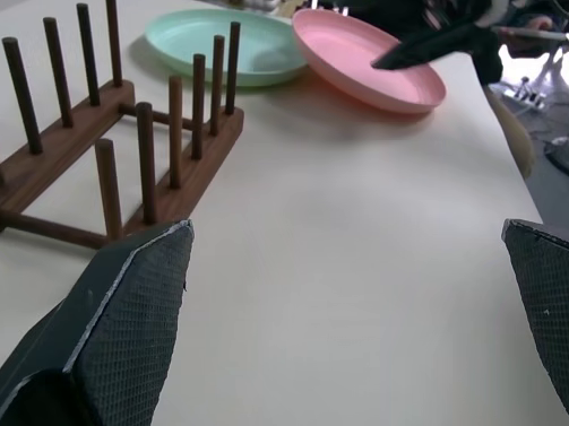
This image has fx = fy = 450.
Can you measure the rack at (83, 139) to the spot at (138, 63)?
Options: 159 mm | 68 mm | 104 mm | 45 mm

159 mm

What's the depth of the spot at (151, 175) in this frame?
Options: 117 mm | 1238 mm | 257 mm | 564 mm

257 mm

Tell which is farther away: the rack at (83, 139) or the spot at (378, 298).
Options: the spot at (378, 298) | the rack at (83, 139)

the rack at (83, 139)

